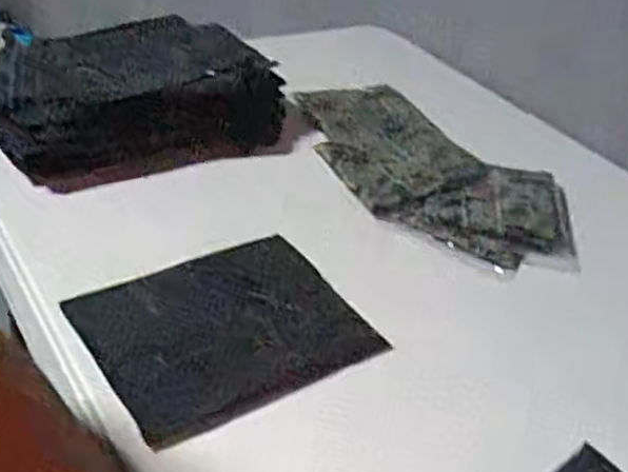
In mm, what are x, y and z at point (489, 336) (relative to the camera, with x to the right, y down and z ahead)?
(157, 90, 696)

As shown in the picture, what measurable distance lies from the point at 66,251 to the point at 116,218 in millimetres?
50

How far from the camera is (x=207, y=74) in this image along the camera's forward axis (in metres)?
0.732

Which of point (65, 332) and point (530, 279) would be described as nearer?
point (65, 332)

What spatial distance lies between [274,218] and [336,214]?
0.057 metres

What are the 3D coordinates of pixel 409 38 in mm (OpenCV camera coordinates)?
(121, -252, 976)

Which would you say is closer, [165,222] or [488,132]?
[165,222]

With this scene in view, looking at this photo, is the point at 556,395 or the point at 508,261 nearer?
the point at 508,261

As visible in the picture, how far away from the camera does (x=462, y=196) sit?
2.240 feet

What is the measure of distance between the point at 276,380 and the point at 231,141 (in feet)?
0.994

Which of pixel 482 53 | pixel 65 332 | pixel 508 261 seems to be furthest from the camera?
pixel 482 53

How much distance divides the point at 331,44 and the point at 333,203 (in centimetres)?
44.5

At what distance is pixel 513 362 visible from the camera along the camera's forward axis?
70.8cm

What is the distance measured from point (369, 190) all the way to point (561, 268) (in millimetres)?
178

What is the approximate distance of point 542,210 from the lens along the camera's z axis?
661 millimetres

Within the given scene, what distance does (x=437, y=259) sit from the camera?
66.5 centimetres

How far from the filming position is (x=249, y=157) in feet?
2.392

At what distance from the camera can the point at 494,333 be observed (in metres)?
0.694

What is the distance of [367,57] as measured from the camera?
1046 mm

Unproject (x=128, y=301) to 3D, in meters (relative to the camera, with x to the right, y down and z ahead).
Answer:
(-0.130, 0.046, 0.534)

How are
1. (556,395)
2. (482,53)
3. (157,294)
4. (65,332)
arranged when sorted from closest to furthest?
(65,332) < (157,294) < (556,395) < (482,53)

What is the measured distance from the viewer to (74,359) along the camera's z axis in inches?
18.95

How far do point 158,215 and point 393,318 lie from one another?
0.233 metres
